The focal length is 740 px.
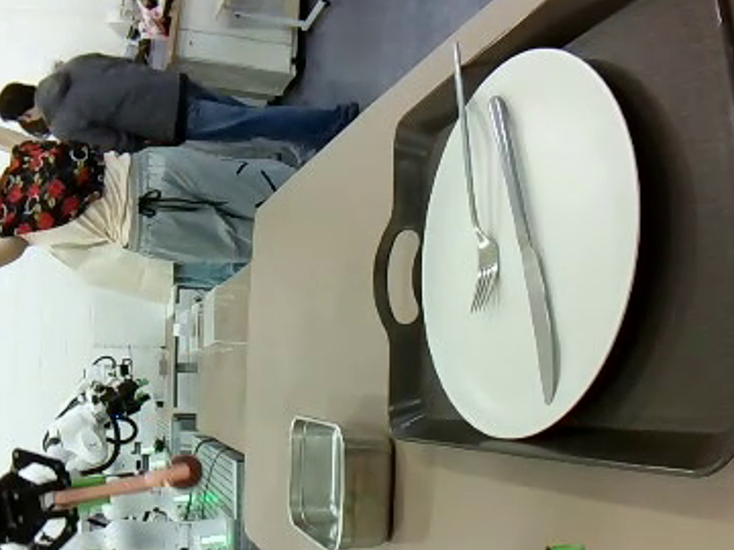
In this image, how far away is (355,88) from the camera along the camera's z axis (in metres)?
3.64

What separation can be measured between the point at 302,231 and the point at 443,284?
492 mm

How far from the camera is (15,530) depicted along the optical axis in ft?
2.23

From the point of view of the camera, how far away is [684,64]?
37.1cm

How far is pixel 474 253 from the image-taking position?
0.55 m

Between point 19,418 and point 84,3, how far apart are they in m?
3.09

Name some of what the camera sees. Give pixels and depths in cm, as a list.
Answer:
- plate (565,308): 43.7 cm

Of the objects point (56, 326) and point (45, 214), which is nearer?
point (45, 214)

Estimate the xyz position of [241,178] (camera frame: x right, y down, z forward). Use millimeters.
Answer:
(-348, -275, 2047)

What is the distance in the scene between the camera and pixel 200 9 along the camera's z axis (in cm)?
425.9

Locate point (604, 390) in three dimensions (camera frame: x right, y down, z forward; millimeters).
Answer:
(139, 65, 414)

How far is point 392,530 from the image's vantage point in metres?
0.67

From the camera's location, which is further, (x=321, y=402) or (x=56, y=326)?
(x=56, y=326)

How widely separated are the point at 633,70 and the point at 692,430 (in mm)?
211

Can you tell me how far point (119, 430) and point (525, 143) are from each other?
7.117 feet

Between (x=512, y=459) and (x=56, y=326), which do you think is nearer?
(x=512, y=459)

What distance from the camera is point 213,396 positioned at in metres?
2.64

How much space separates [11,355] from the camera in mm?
4642
